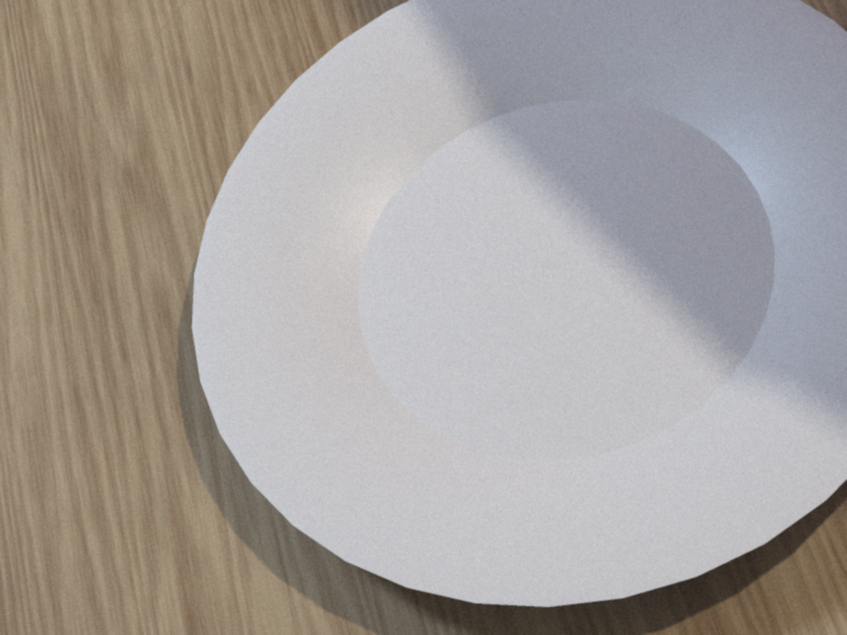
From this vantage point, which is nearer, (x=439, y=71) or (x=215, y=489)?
(x=215, y=489)

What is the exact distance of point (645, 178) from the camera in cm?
39.8

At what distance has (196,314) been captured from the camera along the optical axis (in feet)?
1.296

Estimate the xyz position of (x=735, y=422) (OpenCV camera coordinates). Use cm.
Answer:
(6.8, 2.3, 35.6)

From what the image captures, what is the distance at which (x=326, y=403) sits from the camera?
1.247ft

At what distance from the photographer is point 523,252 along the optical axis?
1.299ft

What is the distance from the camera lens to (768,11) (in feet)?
1.318

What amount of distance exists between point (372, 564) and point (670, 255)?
10.3 cm

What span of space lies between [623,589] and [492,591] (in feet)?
0.090

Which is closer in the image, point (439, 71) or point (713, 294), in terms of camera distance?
point (713, 294)

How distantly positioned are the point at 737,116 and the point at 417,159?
0.265 feet

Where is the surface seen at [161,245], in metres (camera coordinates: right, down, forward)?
(-0.069, -0.019, 0.428)

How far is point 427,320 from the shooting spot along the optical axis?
392 millimetres

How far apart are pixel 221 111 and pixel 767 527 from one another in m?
0.196

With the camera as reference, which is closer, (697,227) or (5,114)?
(697,227)

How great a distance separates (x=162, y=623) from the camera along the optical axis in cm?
37.3

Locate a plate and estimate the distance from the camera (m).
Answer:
(541, 293), 0.389 m

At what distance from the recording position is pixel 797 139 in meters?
0.387
